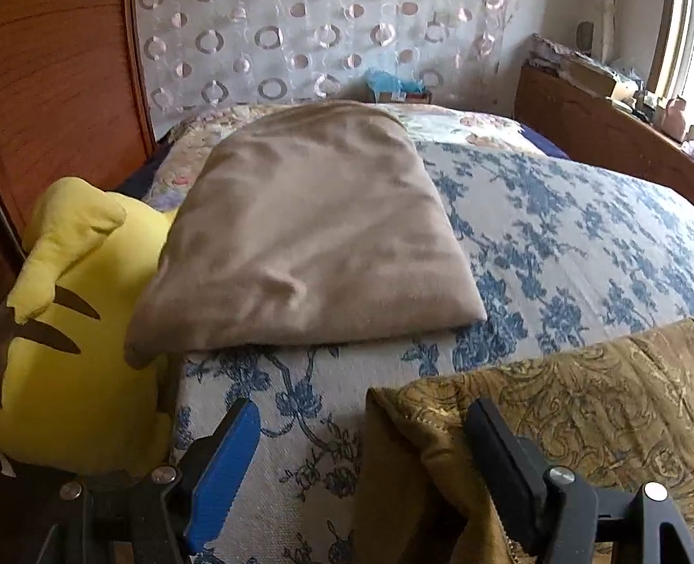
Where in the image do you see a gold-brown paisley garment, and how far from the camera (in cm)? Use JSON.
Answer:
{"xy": [629, 435], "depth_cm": 10.0}

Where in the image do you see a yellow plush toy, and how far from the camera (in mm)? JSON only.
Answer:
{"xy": [62, 343], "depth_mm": 245}

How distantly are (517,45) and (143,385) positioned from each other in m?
2.397

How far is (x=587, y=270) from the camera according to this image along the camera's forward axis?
195 millimetres

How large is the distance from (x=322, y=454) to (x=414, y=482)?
3.6 cm

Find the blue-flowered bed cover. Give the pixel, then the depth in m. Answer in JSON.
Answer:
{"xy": [570, 253], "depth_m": 0.207}

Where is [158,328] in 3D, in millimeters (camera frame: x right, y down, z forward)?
(-85, 19, 142)

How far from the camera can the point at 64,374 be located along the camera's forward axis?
23.3 centimetres

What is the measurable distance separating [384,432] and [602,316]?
0.150 m

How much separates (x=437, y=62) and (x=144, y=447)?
2128 mm

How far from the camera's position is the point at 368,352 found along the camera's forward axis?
0.481 ft

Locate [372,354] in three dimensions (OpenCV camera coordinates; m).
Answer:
(0.010, 0.030, 0.145)

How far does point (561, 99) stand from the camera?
150.2 centimetres

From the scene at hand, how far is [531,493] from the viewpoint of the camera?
0.060 meters

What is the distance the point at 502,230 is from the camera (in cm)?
21.9

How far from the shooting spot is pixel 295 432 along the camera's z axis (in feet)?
0.393

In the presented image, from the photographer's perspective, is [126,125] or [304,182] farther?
[126,125]

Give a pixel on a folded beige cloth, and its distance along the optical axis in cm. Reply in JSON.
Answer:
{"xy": [308, 229], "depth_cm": 17.3}

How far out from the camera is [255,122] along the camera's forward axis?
0.291 m

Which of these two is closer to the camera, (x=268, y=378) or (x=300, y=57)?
(x=268, y=378)

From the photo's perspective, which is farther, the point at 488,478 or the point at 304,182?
the point at 304,182
